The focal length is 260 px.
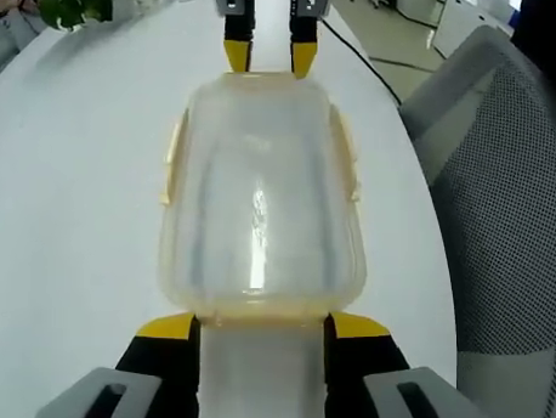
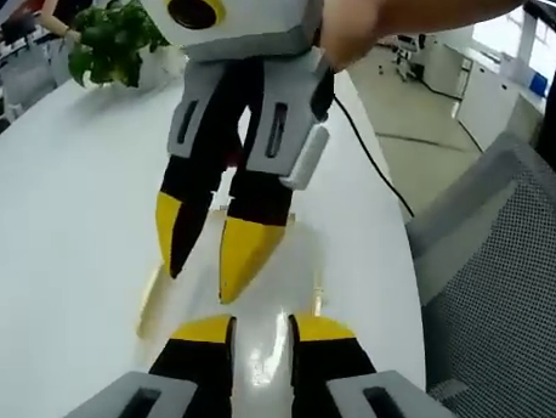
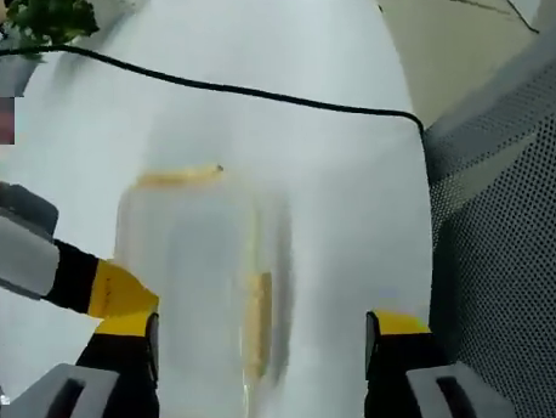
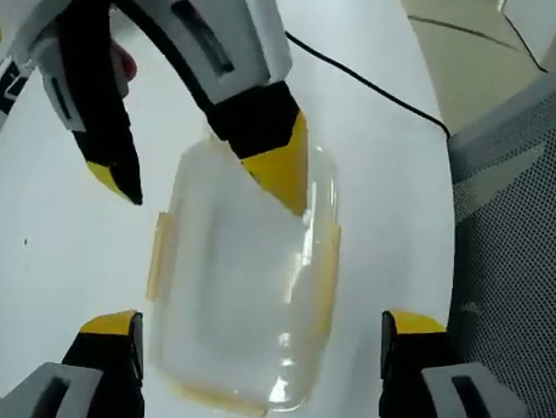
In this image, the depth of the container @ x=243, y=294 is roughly 21 cm.
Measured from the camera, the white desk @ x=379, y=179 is 22 cm away.
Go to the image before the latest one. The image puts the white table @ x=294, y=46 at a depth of 26 cm.
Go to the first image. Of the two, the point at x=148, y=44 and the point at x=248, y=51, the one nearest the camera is the point at x=248, y=51.
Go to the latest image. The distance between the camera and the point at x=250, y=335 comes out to 20 cm.
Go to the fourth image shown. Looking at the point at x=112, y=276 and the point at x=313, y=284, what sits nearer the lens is the point at x=313, y=284.
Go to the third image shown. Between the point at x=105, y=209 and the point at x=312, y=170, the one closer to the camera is the point at x=312, y=170.
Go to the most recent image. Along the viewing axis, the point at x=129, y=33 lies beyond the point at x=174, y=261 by 17 cm.
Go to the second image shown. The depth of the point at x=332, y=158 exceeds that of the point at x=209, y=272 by 13 cm.
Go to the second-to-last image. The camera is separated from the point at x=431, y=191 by 21 cm.
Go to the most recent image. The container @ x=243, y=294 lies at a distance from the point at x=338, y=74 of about 25 cm.
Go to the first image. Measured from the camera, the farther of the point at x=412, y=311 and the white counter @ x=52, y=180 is the white counter @ x=52, y=180.
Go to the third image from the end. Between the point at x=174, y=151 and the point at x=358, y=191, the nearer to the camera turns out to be the point at x=174, y=151.
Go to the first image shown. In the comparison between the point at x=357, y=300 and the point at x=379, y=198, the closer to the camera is the point at x=357, y=300.
